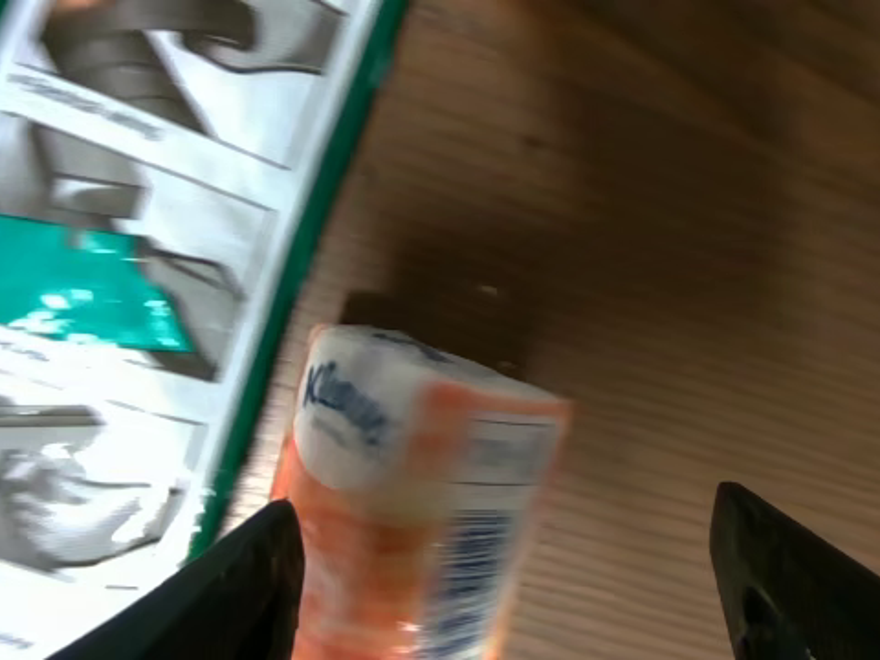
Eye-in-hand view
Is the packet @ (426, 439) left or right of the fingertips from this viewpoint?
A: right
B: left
B
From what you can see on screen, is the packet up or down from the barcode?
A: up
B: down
A
